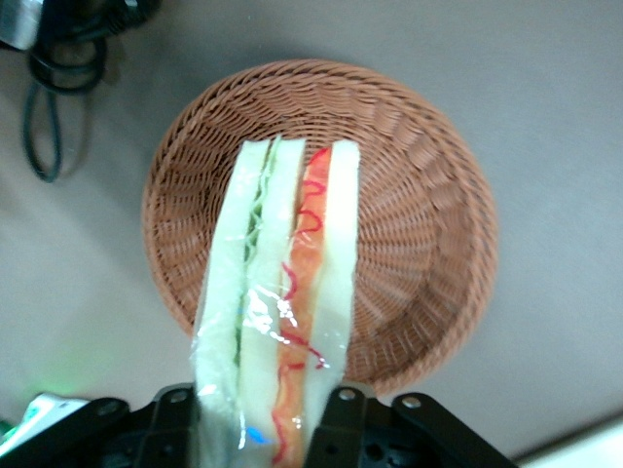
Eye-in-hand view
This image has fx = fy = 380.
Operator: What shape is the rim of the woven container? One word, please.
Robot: Round
Operator: Would you say the basket at pixel 409,223 sits under 570 millimetres away from the camera?
Robot: Yes
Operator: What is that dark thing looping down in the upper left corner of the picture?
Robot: It is a coiled black cable.
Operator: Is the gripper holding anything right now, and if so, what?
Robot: It is holding a sandwich in clear plastic wrapping.
Operator: What depth does the camera see the point at 44,277 at? Use a full sentence.
Robot: The point at 44,277 lies at roughly 449 millimetres from the camera.
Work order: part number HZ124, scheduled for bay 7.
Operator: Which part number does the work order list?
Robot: The work order lists part number HZ124.
Operator: Can you tell how far the point at 594,52 is from the camera? Use a full sentence.
Robot: The distance between the lens and the point at 594,52 is 270 millimetres.
Operator: What distance separates the sandwich at pixel 281,292 from the camera? Use a full sentence.
Robot: The distance from the camera to the sandwich at pixel 281,292 comes out to 118 millimetres.
